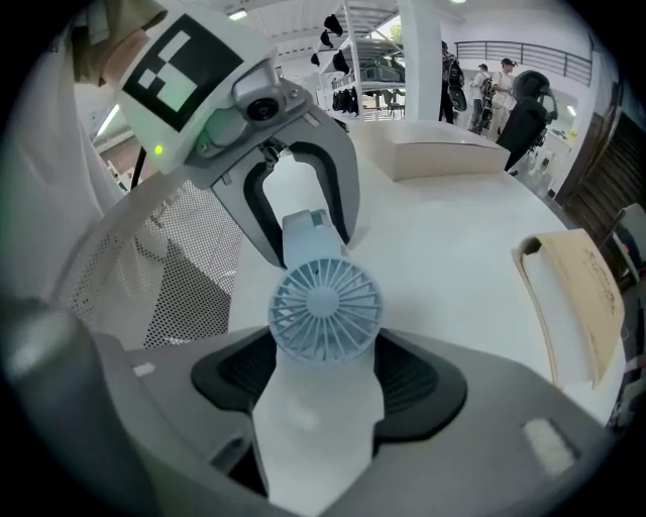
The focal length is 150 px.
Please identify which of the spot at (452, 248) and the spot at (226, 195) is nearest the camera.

I'd say the spot at (226, 195).

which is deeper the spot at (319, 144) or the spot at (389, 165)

The spot at (389, 165) is more distant.

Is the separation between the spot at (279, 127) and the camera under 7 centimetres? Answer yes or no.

no

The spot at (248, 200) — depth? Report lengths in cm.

I'd estimate 11.0 centimetres.

